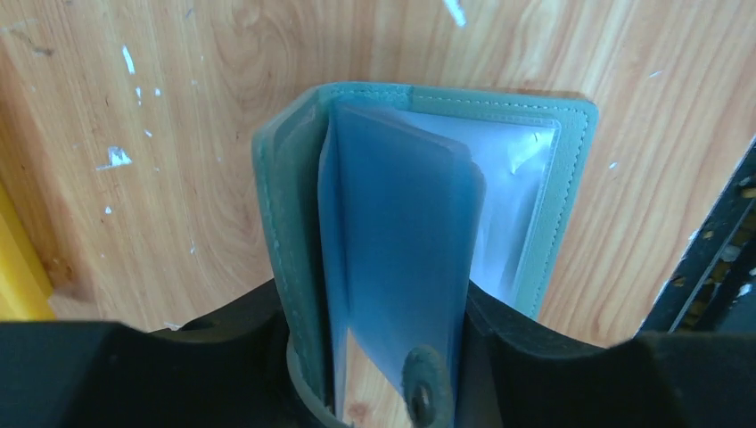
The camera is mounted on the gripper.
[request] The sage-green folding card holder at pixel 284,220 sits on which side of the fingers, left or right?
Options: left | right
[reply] left
